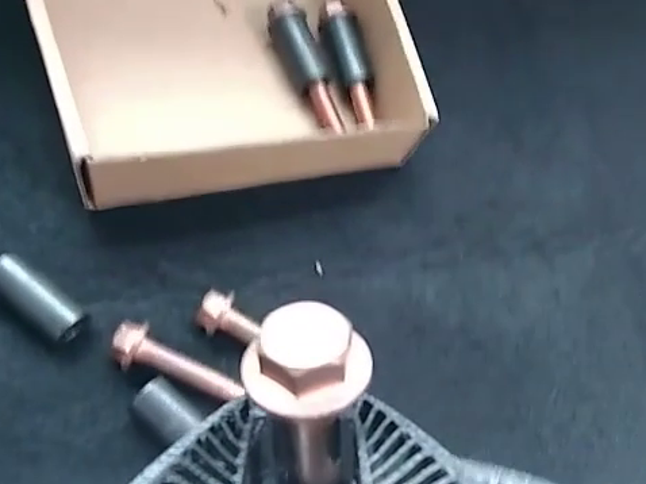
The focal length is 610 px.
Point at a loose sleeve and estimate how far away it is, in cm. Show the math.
Position in the image: (164, 406)
Edge pixels: (150, 428), (180, 395)
Apparent size = √((180 - 150)² + (428 - 395)²) = 45 px
Real size ≈ 1.6 cm
Depth = focal length · real size / apparent size = 610 · 1.6 / 45 = 21.7 cm
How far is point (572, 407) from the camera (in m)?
0.301
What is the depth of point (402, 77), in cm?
26.2
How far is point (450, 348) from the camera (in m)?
0.288
